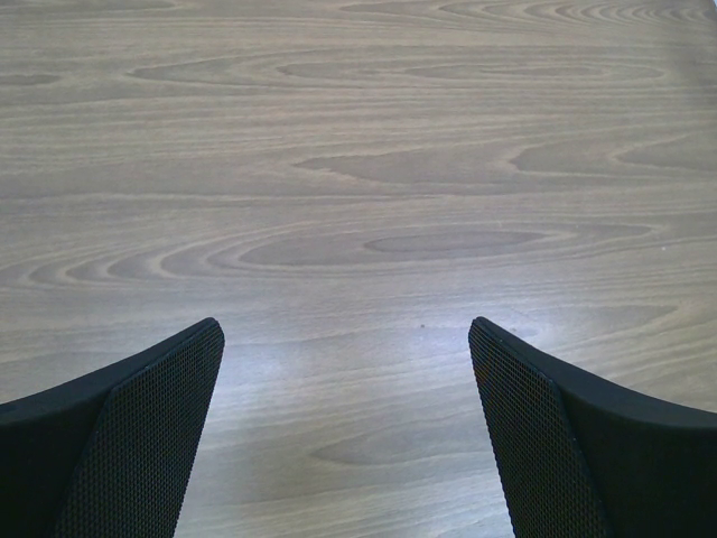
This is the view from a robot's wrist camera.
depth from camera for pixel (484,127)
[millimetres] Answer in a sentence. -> I'd say 394 millimetres.
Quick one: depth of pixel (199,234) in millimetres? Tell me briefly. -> About 329 millimetres.
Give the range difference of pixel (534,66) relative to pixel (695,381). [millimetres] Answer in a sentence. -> It's 67 millimetres farther away.
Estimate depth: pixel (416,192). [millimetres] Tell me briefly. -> 366 millimetres.
